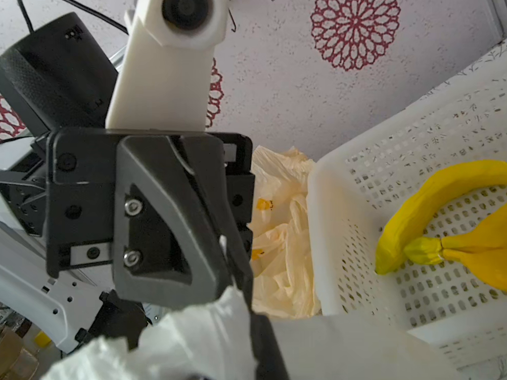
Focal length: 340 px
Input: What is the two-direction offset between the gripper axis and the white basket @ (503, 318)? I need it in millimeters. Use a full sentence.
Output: The alignment correction needed for the white basket @ (503, 318) in the gripper's own frame is 161 mm right and 102 mm down.
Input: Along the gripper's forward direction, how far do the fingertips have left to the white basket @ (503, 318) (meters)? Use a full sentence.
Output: To be level with the white basket @ (503, 318), the gripper must still advance 0.085 m.
